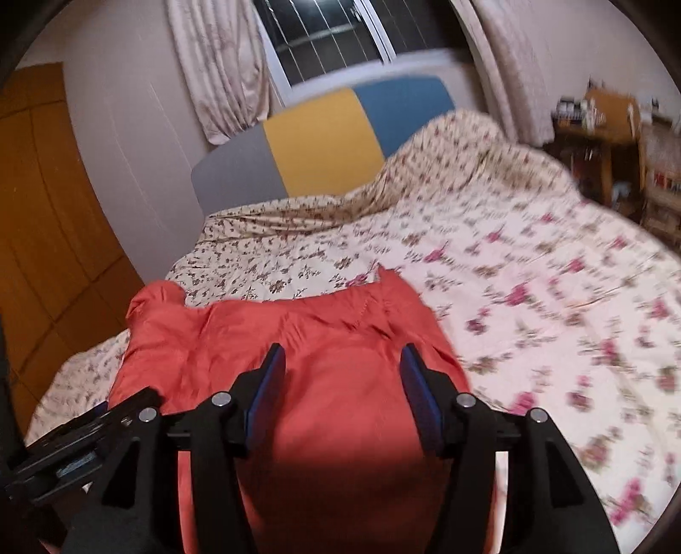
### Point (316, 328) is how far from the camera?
About 16.9 cm.

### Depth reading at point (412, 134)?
Around 81.8 cm.

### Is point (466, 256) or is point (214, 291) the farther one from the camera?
Point (214, 291), by depth.

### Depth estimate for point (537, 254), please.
Depth: 23.3 cm.

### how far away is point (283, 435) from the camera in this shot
It's roughly 10.4 cm from the lens.

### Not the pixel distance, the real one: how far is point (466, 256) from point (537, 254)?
They're about 8.8 cm apart.

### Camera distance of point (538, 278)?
Point (538, 278) sits about 20.7 cm away.

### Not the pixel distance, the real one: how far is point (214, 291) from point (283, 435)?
My estimate is 58.8 cm.

